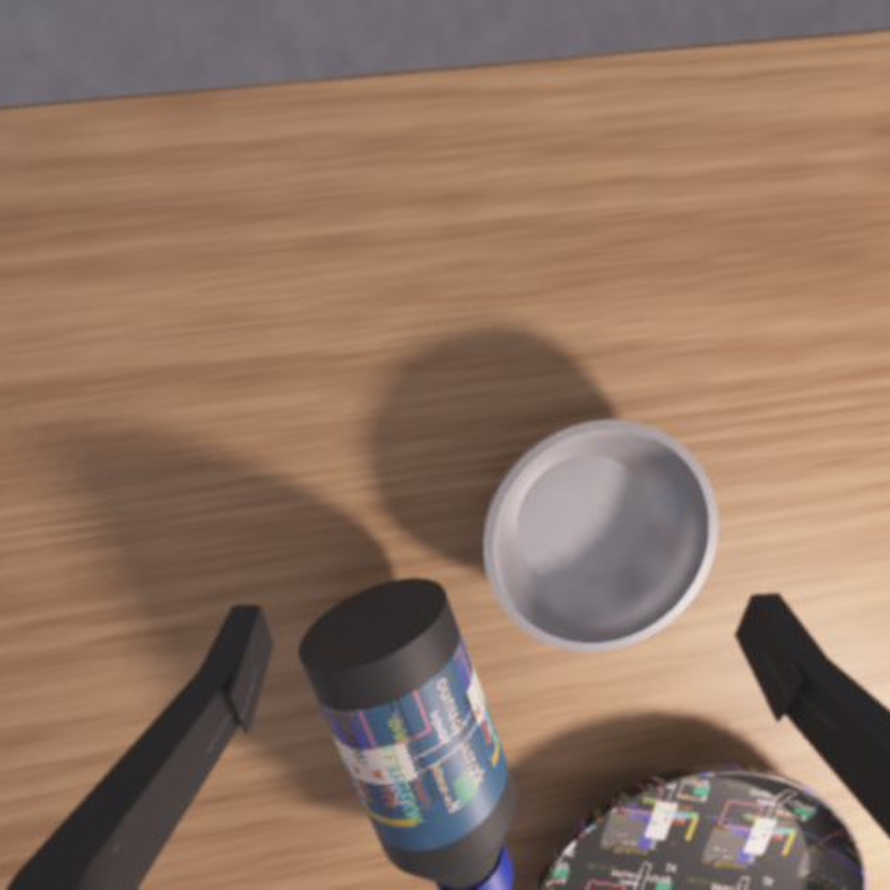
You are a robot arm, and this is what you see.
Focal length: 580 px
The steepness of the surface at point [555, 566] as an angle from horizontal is 0 degrees.
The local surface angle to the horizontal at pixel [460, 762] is 30 degrees.
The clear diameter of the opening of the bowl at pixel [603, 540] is 0.082 m.
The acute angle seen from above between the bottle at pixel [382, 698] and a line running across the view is 72 degrees.
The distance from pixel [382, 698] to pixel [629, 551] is 0.114 m.
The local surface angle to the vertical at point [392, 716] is 89 degrees.
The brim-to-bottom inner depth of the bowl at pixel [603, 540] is 0.020 m.
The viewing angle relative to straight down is 13 degrees.
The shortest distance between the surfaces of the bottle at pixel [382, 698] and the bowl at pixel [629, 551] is 0.016 m.
